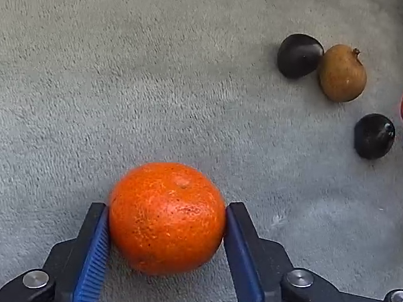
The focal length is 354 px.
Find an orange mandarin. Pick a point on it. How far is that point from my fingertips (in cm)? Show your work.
Where the fingertips would meet: at (166, 212), depth ≈ 13.1 cm
Orange mandarin: at (168, 218), depth ≈ 10.3 cm
Forward = object depth - fingertip depth = 10.3 - 13.1 = -2.8 cm
Right of the fingertips ≈ 0.0 cm
Down from the fingertips ≈ -0.5 cm
Distance = √(forward² + right² + down²) = √((-2.8)² + 0.0² + (-0.5)²) = 2.8 cm
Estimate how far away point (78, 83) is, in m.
0.143
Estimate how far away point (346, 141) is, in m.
0.172
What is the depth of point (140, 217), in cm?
10.3
